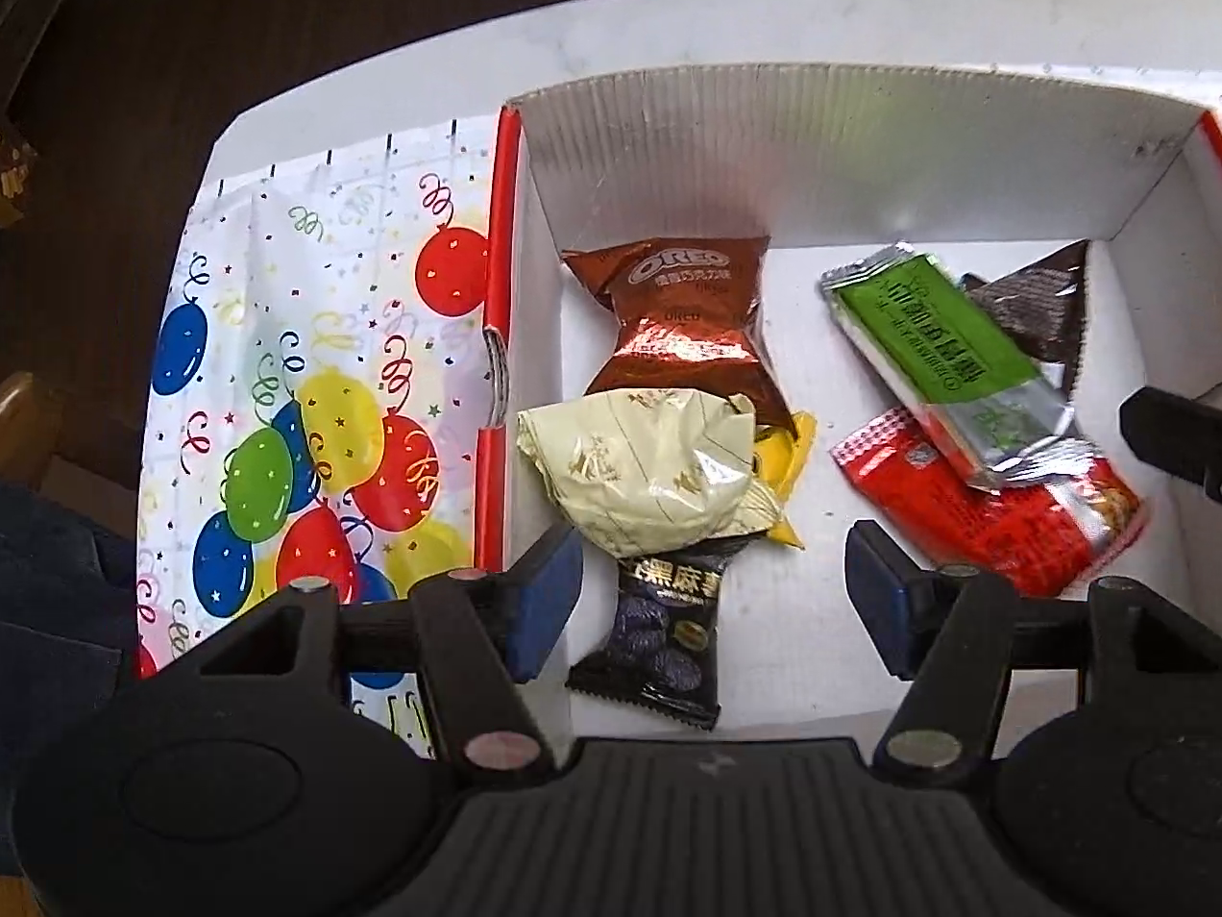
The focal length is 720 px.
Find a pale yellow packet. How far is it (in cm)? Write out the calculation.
Pixel: (645, 470)
Edges: (548, 490), (752, 447)
Size in pixels = √((752 − 548)² + (490 − 447)²) = 208 px
True size ≈ 6.5 cm
Distance from the camera = focal length × true size / size in pixels = 720 × 6.5 / 208 = 22.5 cm
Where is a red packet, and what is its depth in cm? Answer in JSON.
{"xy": [1039, 534], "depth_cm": 24.3}
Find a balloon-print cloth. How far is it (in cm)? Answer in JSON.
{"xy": [319, 408], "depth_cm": 28.3}
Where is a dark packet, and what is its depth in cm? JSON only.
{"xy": [655, 660], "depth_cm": 23.5}
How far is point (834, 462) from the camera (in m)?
0.287
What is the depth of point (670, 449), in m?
0.220
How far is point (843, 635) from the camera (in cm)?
26.1
